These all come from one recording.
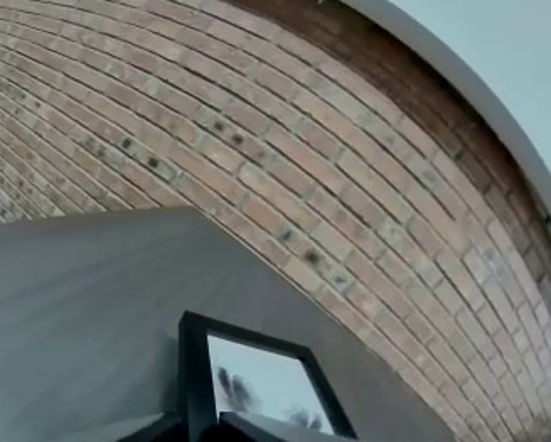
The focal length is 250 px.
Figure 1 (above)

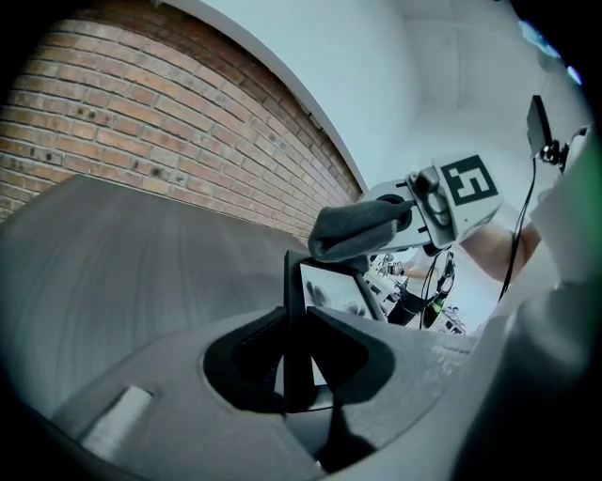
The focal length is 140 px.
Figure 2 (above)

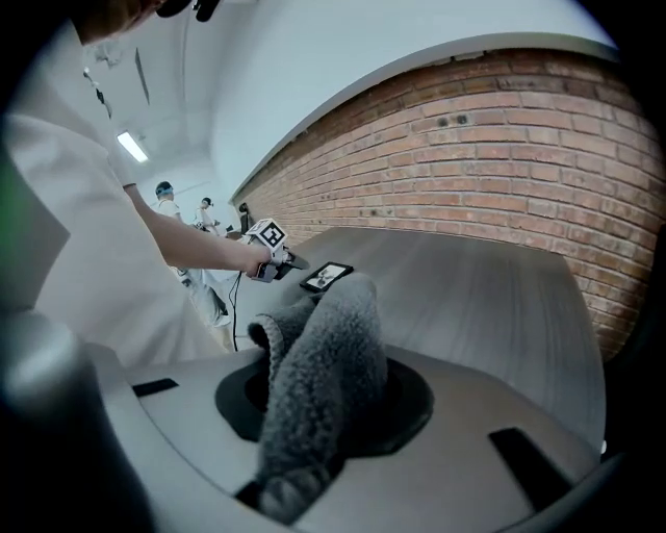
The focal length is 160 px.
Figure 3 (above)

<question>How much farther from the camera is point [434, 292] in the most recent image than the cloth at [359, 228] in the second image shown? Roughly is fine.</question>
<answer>195 millimeters</answer>
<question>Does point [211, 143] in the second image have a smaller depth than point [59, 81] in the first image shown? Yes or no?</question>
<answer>yes</answer>
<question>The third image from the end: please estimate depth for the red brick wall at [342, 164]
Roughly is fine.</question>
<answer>685 millimeters</answer>
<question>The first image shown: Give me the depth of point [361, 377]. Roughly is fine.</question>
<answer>462 millimeters</answer>
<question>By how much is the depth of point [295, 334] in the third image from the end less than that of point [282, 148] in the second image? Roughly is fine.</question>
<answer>269 millimeters</answer>
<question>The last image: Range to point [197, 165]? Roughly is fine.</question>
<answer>2715 millimeters</answer>
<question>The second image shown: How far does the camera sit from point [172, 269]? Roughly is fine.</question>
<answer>236 millimeters</answer>
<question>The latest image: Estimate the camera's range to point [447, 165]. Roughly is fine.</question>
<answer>464 millimeters</answer>
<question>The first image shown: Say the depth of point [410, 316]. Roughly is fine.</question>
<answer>698 millimeters</answer>
